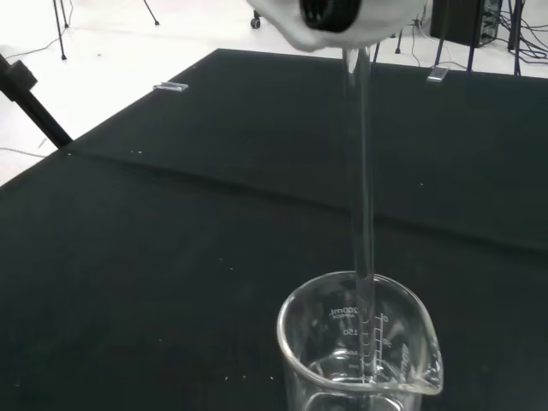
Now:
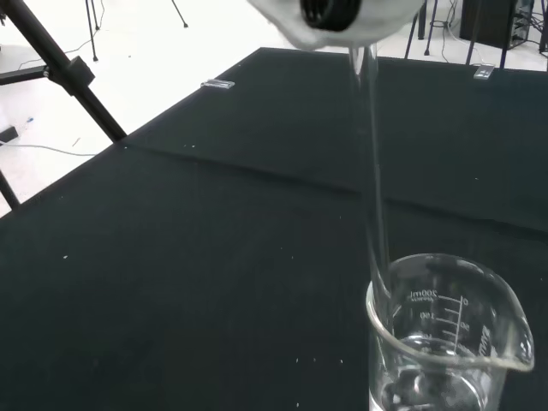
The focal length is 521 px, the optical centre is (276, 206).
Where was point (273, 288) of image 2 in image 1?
[209, 302]
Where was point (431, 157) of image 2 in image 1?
[379, 162]
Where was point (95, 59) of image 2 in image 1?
[63, 58]
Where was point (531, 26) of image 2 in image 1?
[499, 25]
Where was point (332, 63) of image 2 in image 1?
[288, 65]
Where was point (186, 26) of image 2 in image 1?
[158, 24]
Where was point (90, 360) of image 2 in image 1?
[13, 382]
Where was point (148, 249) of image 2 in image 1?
[83, 262]
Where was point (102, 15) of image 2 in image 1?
[71, 13]
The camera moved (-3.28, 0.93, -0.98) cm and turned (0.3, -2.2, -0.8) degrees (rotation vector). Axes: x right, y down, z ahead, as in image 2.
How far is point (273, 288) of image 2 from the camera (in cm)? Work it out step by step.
Match in image 1: (209, 302)
Lens distortion: small
Corrected for the turn = (209, 302) rotated by (-0.3, 2.2, 0.8) degrees = (228, 304)
Parallax in x = 228 - 273 = -45 px
Pixels from centre = 228 - 276 = -48 px
Depth = (focal length × move right - pixels from centre × move ahead) / parallax = (521 × (-3.28) - (-48) × (-0.98)) / (-45) = (-1708.88 - 47.04) / (-45) = -1755.92 / (-45) = 39.0 cm
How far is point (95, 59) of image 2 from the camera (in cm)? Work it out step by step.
Match in image 1: (63, 58)
Lens distortion: small
Corrected for the turn = (63, 58) rotated by (-0.3, 2.2, 0.8) degrees = (88, 60)
Parallax in x = 88 - 95 = -7 px, too small to triangulate
Depth by eye ≈ 309.1 cm
